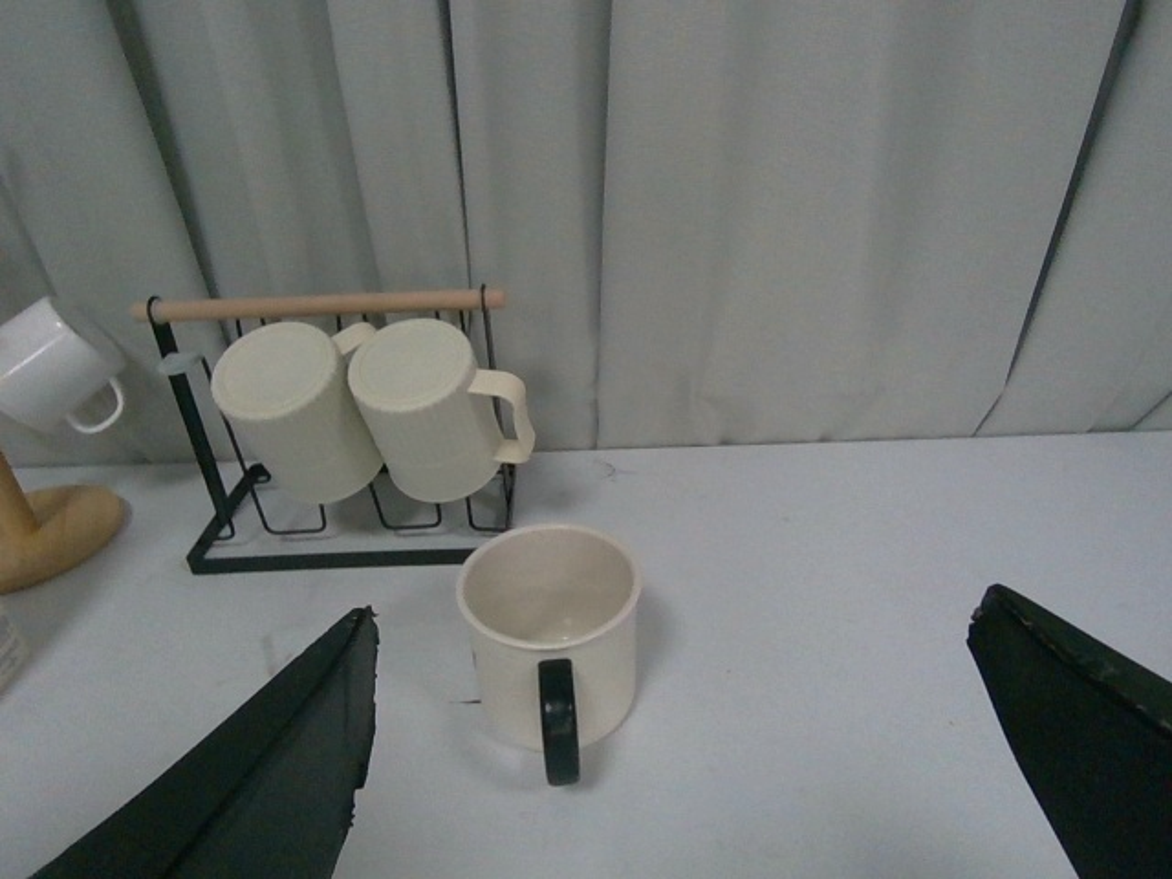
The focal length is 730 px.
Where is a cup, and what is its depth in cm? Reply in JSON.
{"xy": [546, 590], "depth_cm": 43.3}
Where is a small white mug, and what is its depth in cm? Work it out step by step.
Location: (59, 358)
Endpoints: (62, 304), (62, 418)
Apparent size = 418 - 304 = 114 px
Actual size ≈ 7.8 cm
Depth = focal length × actual size / apparent size = 730 × 7.8 / 114 = 49.9 cm
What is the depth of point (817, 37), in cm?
45.8
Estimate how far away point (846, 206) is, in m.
0.518
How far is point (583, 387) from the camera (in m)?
0.603
